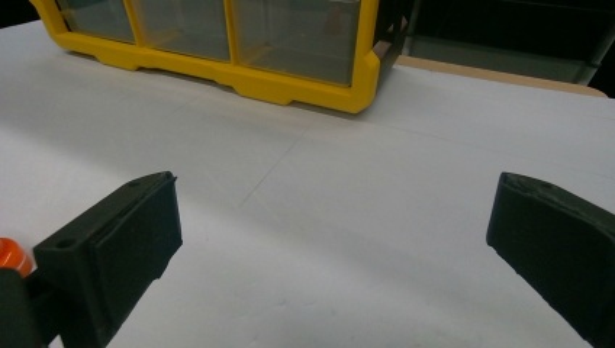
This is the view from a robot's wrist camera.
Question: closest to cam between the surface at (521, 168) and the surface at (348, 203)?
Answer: the surface at (348, 203)

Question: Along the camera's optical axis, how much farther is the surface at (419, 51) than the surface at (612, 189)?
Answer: 1308 millimeters

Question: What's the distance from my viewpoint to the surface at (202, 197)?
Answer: 201 millimeters

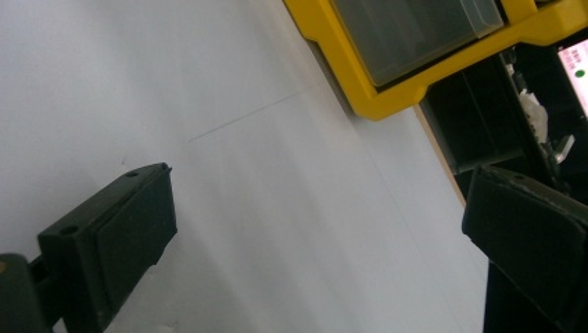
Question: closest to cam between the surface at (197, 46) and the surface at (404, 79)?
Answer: the surface at (197, 46)

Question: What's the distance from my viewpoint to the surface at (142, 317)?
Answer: 96 millimeters

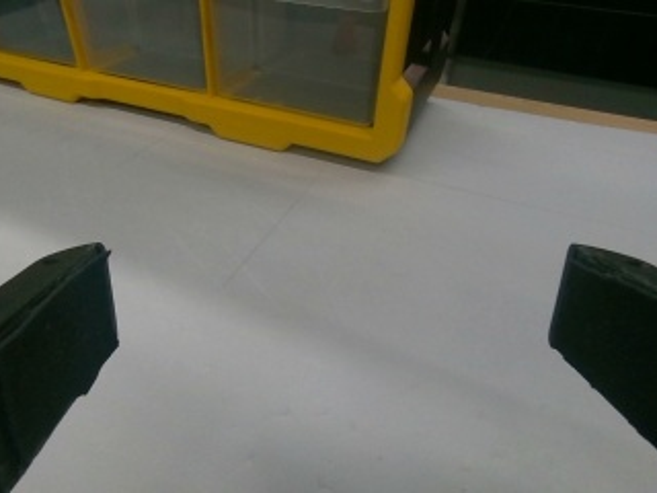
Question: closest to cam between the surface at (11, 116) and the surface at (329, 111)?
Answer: the surface at (329, 111)

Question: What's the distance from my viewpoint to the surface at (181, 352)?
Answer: 173 millimeters

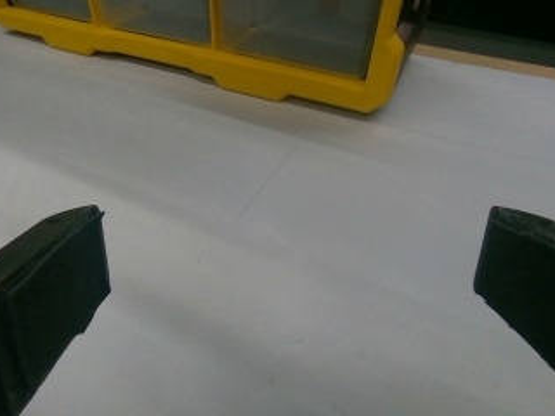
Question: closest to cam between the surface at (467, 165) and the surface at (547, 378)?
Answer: the surface at (547, 378)

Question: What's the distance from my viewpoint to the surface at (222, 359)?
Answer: 138 millimeters

